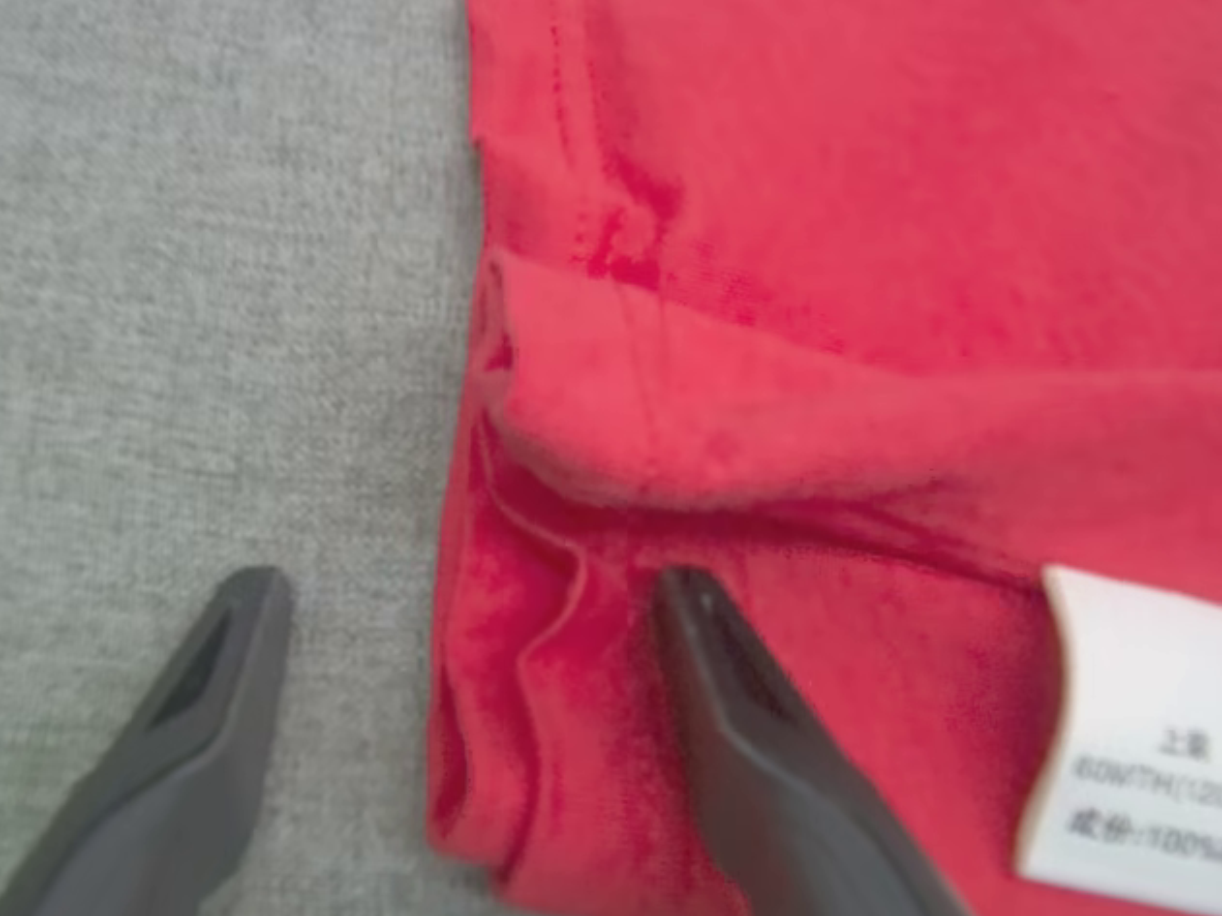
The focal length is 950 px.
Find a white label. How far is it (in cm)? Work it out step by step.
Location: (1162, 820)
Edge pixels: (1153, 903), (1184, 597)
Size in pixels = sqrt((1184 - 1153)^2 + (903 - 597)^2) = 308 px
Real size: about 3.3 cm
Depth = focal length * real size / size in pixels = 950 * 3.3 / 308 = 10.2 cm
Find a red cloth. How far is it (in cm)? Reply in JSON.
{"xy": [955, 138], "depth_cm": 13.2}
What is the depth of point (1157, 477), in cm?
10.6
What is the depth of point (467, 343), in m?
0.109
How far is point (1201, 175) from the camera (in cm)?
14.1
